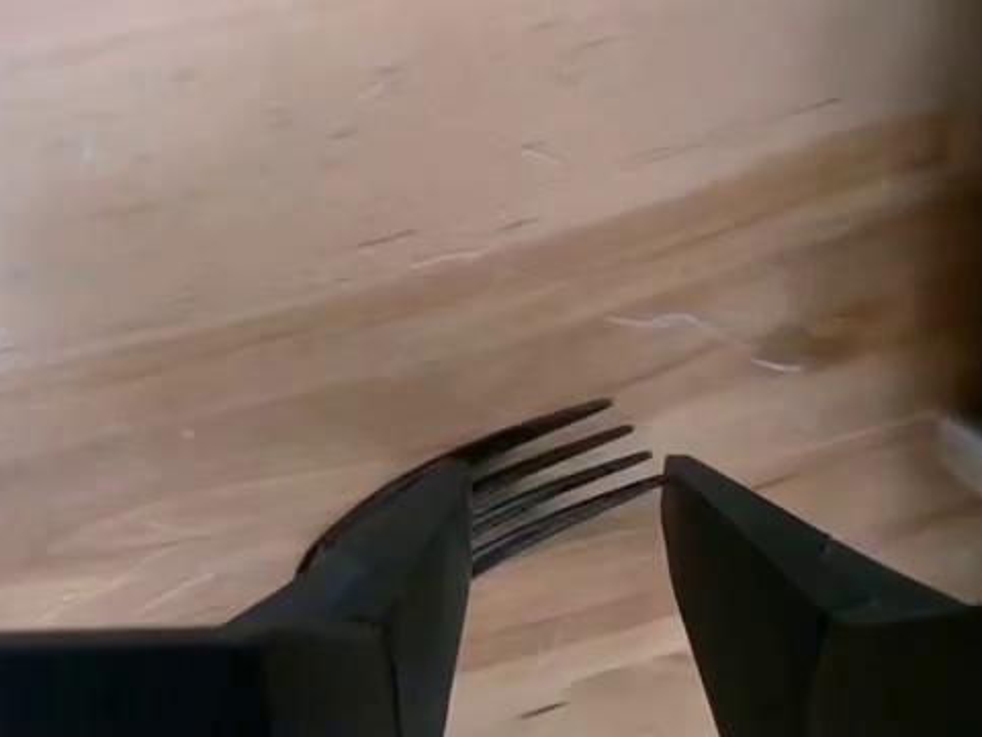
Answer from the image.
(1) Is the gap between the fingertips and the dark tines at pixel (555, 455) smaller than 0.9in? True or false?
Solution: true
